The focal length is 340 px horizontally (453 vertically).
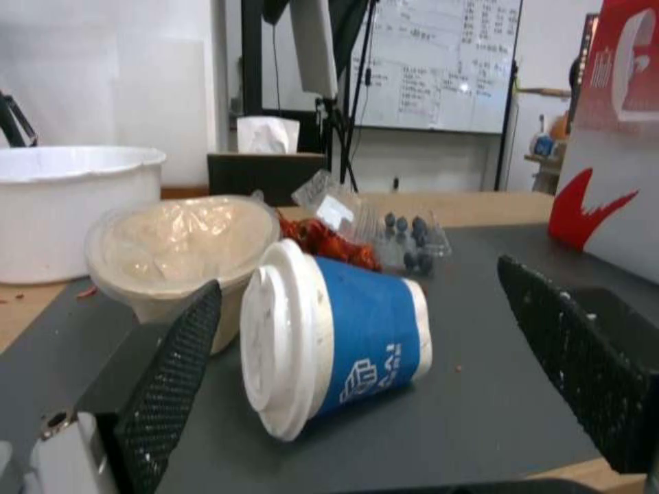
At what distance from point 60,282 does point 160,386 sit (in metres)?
0.37

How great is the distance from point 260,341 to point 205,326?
0.09 m

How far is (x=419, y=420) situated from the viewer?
0.727 feet

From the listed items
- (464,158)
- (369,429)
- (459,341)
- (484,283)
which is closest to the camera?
(369,429)

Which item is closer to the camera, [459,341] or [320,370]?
[320,370]

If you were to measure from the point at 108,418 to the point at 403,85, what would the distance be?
2.75 metres

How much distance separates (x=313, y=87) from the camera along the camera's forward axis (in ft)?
4.67

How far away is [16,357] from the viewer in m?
0.25

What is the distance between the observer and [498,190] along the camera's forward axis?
3.06 meters

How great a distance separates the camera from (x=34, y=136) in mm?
493

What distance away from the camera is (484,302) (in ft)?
1.21

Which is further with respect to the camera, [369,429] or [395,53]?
[395,53]

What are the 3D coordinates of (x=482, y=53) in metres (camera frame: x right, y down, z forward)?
(1.239, -1.186, 2.676)

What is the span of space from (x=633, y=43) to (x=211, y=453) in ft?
1.96

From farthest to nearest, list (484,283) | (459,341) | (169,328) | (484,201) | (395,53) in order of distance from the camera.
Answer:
(395,53)
(484,201)
(484,283)
(459,341)
(169,328)

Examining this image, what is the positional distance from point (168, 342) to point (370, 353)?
12.9 cm

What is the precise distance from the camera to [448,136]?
3033mm

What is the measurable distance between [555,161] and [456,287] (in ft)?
4.80

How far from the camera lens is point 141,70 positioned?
1.979 feet

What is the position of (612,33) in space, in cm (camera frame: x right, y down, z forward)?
(40.2, -22.8, 46.8)

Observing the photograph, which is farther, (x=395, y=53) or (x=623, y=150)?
(x=395, y=53)

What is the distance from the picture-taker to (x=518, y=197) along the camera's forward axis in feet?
2.81

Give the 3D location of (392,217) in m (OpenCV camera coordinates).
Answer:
(0.106, -0.040, 0.558)
